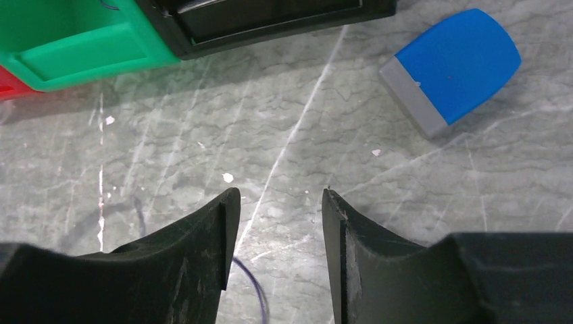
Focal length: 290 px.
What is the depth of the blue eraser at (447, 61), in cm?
13.2
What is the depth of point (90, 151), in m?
0.24
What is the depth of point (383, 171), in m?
0.17
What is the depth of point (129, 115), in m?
0.22
